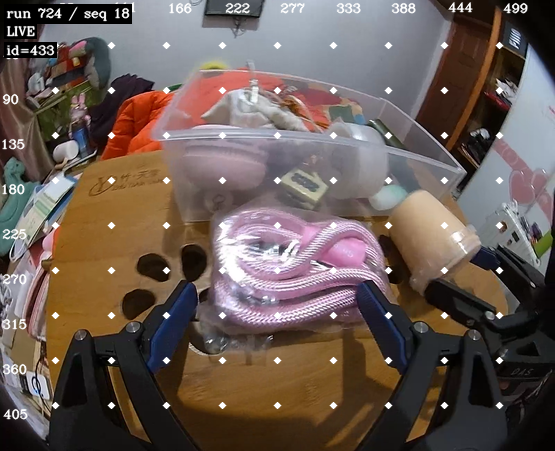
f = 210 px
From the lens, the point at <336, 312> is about 4.2 inches away.
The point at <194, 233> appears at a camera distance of 5.6 inches.
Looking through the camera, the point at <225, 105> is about 6.6 inches away.
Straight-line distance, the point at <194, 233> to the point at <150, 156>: 4.4 inches.
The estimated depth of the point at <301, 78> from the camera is 8.0 inches.
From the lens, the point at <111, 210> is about 5.4 inches away.
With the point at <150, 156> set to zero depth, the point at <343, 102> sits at 2.0 inches.
